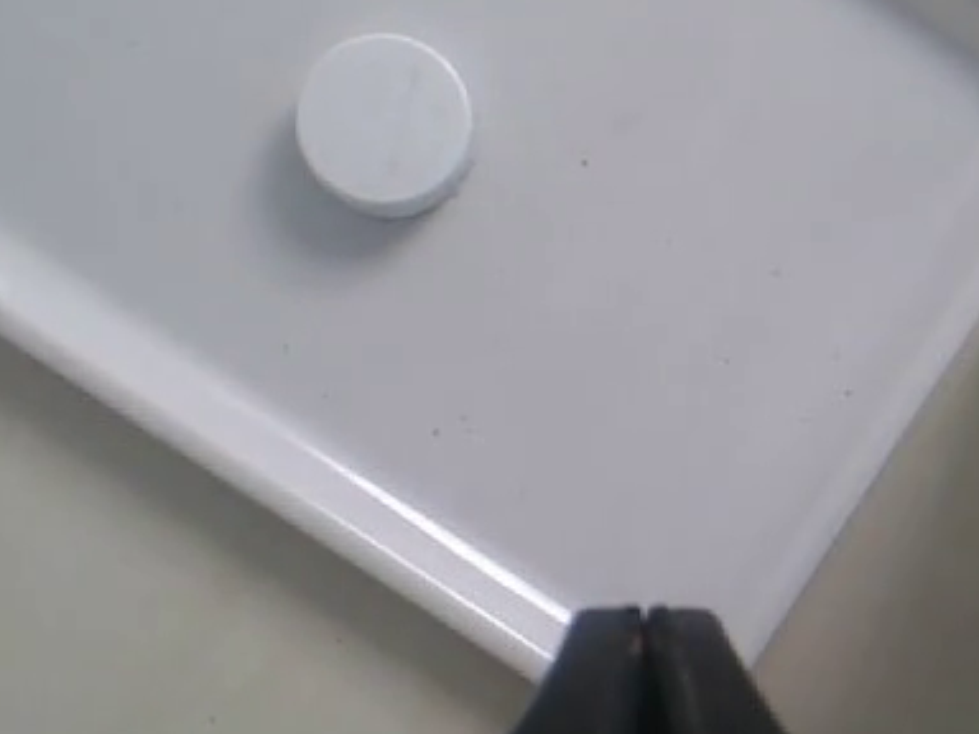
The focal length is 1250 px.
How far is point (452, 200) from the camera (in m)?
0.30
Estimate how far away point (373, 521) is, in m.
0.29
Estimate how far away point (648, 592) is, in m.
0.30
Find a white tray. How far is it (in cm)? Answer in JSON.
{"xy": [781, 126], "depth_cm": 30.4}
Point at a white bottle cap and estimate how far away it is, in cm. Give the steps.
Position in the image: (383, 113)
Edge pixels: (384, 36), (384, 217)
Size in pixels = 217 - 36 = 181 px
Actual size ≈ 4.2 cm
Depth = focal length × actual size / size in pixels = 1250 × 4.2 / 181 = 29.0 cm
